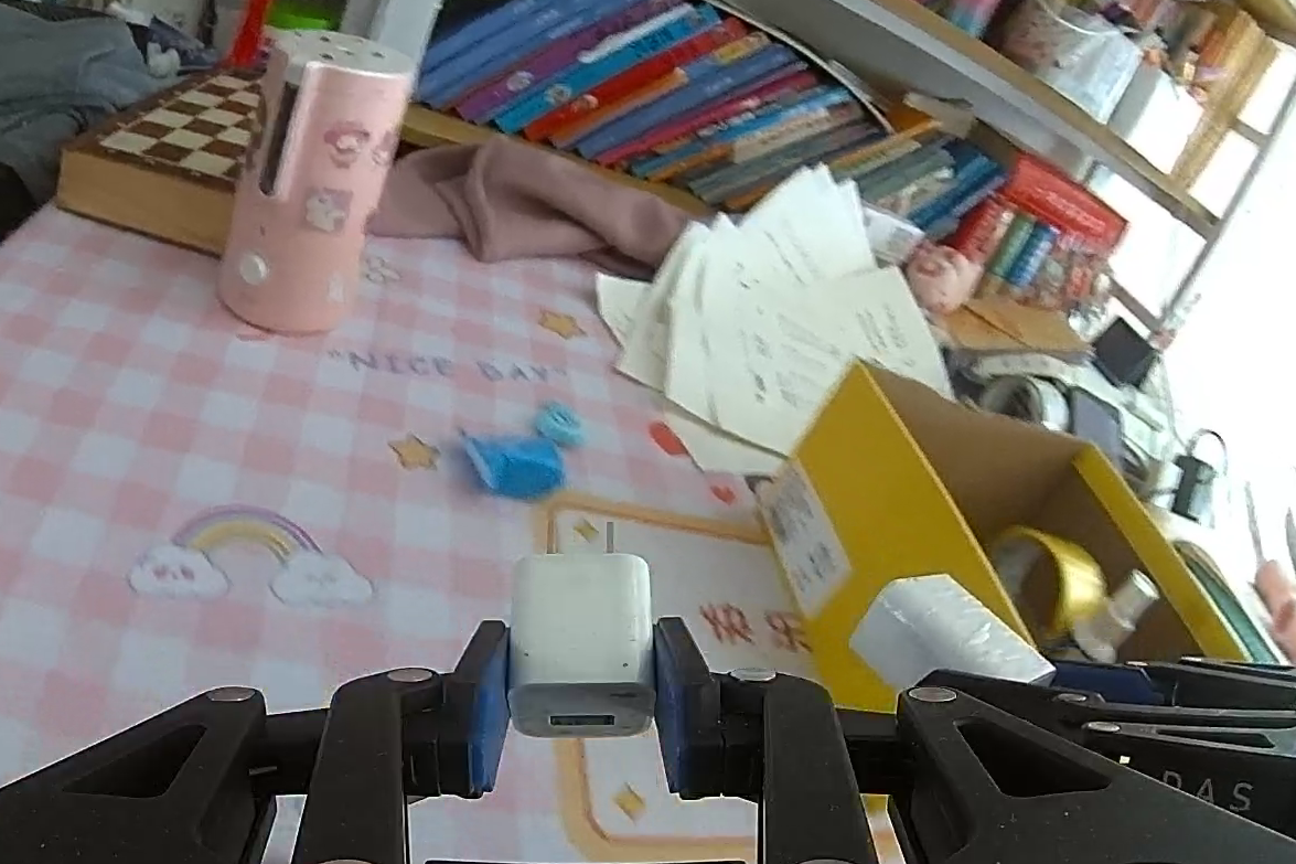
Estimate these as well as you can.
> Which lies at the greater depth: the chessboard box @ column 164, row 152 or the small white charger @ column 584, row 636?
chessboard box
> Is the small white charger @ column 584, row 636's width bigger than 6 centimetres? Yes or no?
No.
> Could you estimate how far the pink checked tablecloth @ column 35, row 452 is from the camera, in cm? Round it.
32
